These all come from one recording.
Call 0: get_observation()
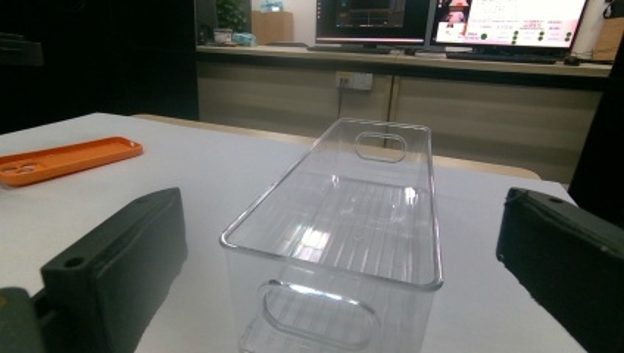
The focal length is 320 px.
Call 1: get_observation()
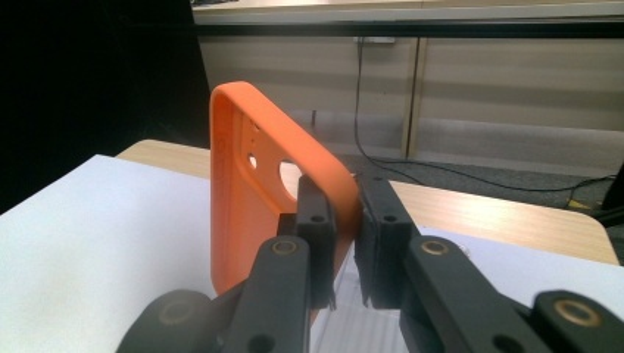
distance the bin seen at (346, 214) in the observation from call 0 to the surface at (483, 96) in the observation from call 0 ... 1.3 m.
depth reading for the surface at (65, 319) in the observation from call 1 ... 0.3 m.
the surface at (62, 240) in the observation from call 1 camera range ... 0.4 m.
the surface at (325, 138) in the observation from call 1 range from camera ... 1.9 m.
